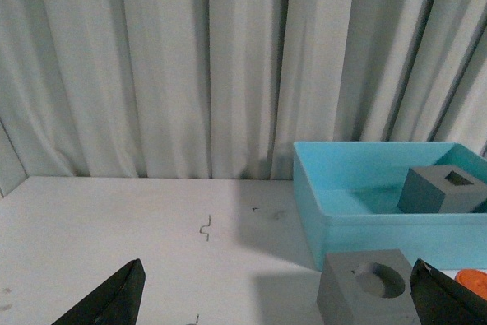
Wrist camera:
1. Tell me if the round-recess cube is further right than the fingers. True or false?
True.
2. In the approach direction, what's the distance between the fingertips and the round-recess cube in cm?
Approximately 12.5 centimeters.
